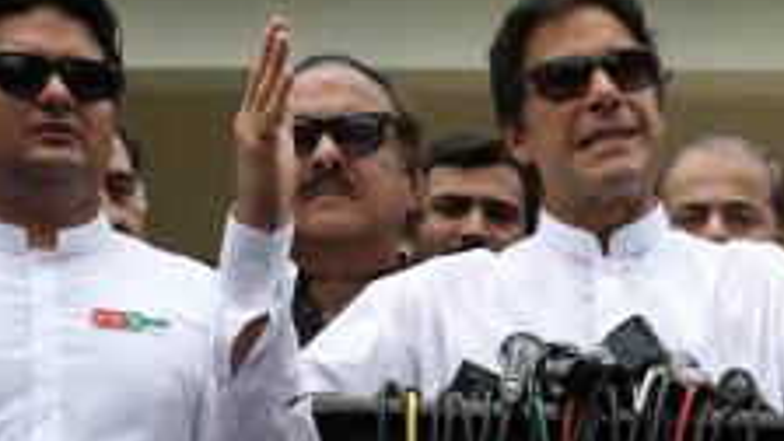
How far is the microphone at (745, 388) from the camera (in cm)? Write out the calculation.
Edge pixels: (717, 381), (772, 409)
True span parallel to the image plane ≈ 8.3 cm
Span in the image = sqrt((772 - 717)^2 + (409 - 381)^2) = 62 px
Focal length ≈ 2650 px
Depth = focal length * true span / span in the image = 2650 * 8.3 / 62 = 354.8 cm
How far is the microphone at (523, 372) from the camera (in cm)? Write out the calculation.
Edge pixels: (522, 331), (522, 403)
True span parallel to the image plane ≈ 9.8 cm
Span in the image = 403 - 331 = 72 px
Depth = focal length * true span / span in the image = 2650 * 9.8 / 72 = 360.7 cm
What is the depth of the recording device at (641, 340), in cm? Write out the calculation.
Edge pixels: (630, 315), (666, 367)
True span parallel to the image plane ≈ 8.6 cm
Span in the image = sqrt((666 - 630)^2 + (367 - 315)^2) = 63 px
Depth = focal length * true span / span in the image = 2650 * 8.6 / 63 = 361.7 cm
